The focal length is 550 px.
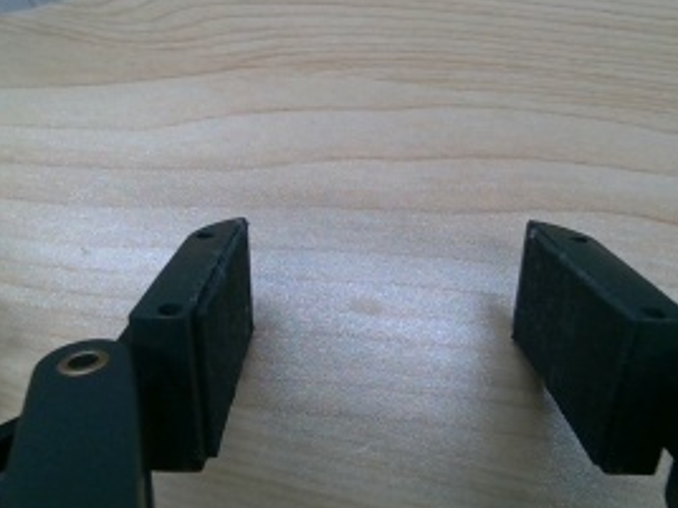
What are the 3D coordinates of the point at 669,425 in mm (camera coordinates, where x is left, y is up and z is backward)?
(-41, -22, -69)

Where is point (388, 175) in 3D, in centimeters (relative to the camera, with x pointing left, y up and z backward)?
(-1.1, 1.8, -12.6)

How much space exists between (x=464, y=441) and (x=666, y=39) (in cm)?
12.5

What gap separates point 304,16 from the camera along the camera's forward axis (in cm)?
15.1

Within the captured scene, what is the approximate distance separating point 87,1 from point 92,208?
72 millimetres

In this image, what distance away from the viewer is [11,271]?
0.114 m

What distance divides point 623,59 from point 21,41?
0.161 metres

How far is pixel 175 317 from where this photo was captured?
0.213 feet

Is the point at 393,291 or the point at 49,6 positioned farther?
the point at 49,6

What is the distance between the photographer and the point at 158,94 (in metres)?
0.137

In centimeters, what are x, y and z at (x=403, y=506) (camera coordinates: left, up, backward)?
(-1.1, -4.3, -9.4)

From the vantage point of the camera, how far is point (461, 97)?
0.137m

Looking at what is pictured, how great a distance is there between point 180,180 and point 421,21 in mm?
80

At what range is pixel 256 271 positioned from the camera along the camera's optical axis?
11.4cm

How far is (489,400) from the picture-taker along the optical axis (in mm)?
102

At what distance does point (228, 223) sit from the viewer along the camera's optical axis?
93 millimetres

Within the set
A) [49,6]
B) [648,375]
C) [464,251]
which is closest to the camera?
[648,375]

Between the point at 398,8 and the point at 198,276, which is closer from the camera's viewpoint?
the point at 198,276

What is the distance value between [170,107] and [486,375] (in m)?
0.096

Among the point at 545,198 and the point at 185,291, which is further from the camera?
the point at 545,198

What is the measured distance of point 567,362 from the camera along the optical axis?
7.9cm

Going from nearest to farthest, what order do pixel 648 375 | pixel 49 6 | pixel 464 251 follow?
pixel 648 375 → pixel 464 251 → pixel 49 6

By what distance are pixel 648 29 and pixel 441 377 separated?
0.118 metres
